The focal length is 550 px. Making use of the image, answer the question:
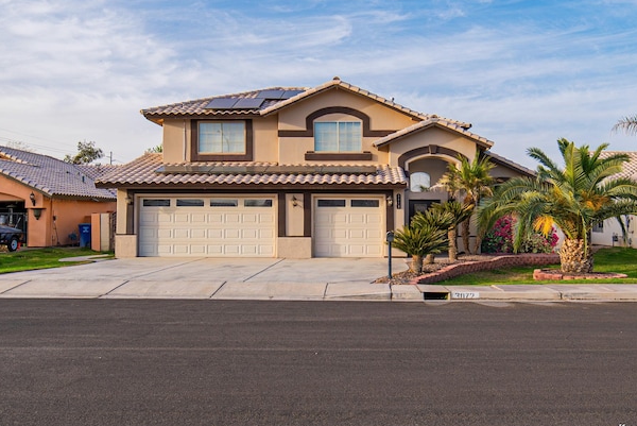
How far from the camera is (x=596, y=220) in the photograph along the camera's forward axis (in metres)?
16.6

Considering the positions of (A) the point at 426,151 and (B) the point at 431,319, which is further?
(A) the point at 426,151

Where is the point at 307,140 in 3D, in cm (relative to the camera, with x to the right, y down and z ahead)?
(-47, -303, 2322)

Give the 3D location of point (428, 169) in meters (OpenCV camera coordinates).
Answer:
(4.82, -1.91, 24.27)

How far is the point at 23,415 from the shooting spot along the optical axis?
206 inches

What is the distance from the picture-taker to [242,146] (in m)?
23.6

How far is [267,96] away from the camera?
2555cm

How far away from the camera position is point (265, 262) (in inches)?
774

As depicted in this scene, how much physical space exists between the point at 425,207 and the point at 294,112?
6997 mm

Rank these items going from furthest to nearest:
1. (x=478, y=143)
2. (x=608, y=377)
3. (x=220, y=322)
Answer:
(x=478, y=143) > (x=220, y=322) > (x=608, y=377)

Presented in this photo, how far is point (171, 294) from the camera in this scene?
13.2m

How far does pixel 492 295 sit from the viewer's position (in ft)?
42.5

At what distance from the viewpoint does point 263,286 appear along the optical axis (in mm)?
14019

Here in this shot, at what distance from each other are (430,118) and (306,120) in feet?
16.8

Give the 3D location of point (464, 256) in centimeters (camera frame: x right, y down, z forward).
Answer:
(535, 159, 2028)

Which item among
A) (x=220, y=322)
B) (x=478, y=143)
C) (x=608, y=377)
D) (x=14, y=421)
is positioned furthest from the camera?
(x=478, y=143)

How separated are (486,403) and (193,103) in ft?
70.5

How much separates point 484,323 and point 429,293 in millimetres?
3780

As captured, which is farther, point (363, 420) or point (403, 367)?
point (403, 367)

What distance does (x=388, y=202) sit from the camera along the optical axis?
21357mm

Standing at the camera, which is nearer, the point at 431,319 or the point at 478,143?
the point at 431,319

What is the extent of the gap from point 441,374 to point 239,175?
16.3m

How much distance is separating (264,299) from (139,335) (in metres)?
4.37
